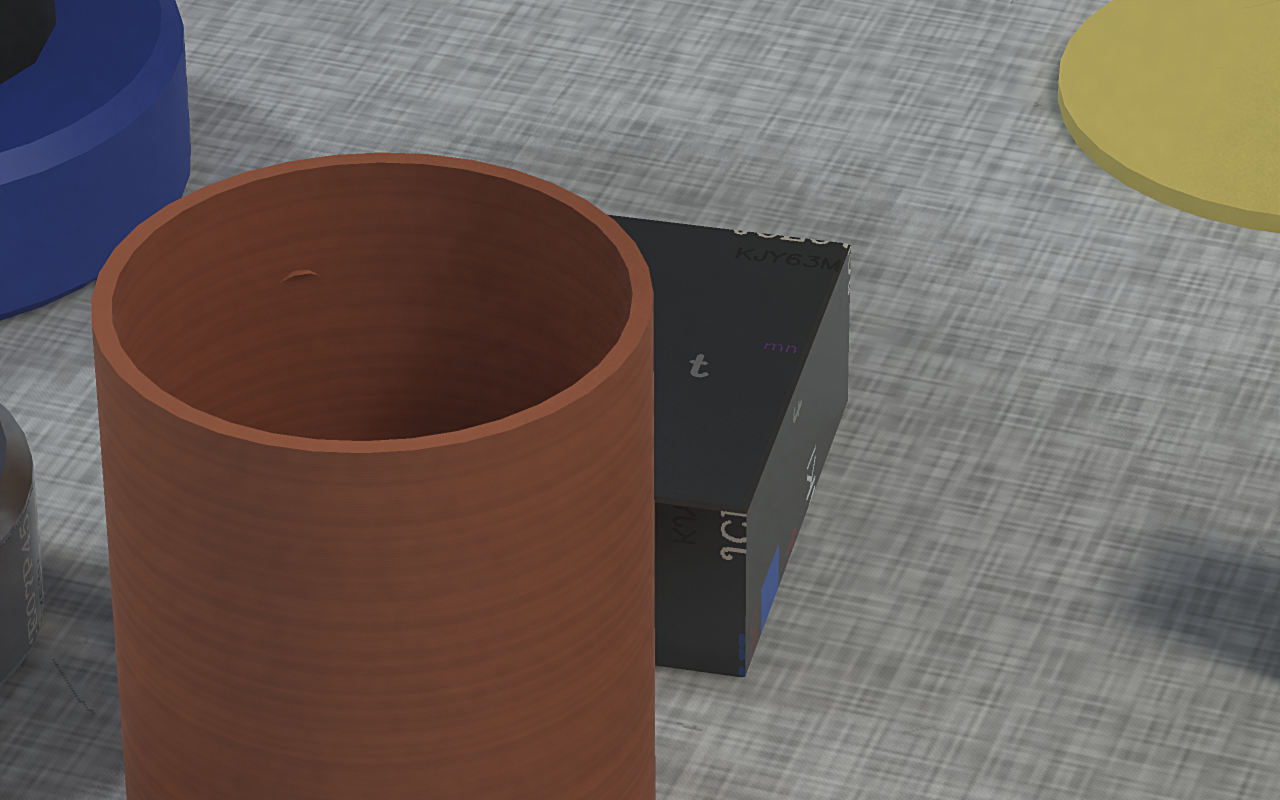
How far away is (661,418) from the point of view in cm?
88.1

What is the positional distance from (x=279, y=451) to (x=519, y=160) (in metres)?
0.29

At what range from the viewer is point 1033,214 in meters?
1.00

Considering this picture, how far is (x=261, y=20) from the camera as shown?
1.06 m

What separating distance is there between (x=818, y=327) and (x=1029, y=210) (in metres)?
0.11

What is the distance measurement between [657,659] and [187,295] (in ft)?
0.41

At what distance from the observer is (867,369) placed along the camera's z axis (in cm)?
95.6

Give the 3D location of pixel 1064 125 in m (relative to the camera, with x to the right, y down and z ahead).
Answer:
(0.083, -0.054, 1.028)

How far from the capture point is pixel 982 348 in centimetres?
96.2

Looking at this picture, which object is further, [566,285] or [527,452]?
[566,285]

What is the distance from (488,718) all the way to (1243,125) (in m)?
0.31

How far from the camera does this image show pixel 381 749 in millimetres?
761

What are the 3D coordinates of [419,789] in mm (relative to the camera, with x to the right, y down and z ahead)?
(-32, 57, 766)

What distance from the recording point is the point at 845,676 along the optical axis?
2.880 feet

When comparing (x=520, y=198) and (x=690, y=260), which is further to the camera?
(x=690, y=260)

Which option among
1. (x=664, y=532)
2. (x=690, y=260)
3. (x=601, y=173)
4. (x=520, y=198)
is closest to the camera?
(x=520, y=198)

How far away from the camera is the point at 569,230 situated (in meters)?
0.79
